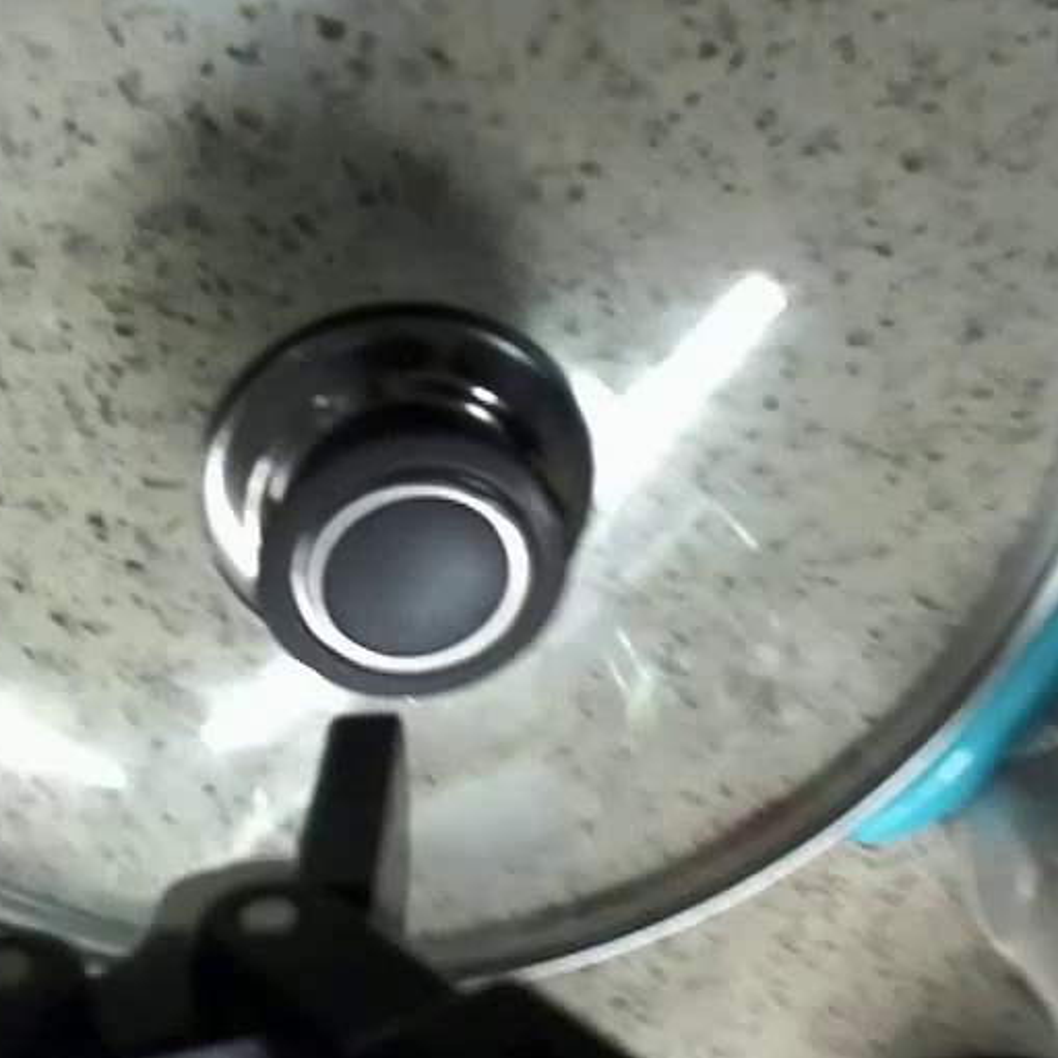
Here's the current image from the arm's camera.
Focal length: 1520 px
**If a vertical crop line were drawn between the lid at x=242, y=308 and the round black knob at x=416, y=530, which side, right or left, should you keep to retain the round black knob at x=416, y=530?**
right

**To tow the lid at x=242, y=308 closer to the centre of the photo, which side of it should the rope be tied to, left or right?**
right

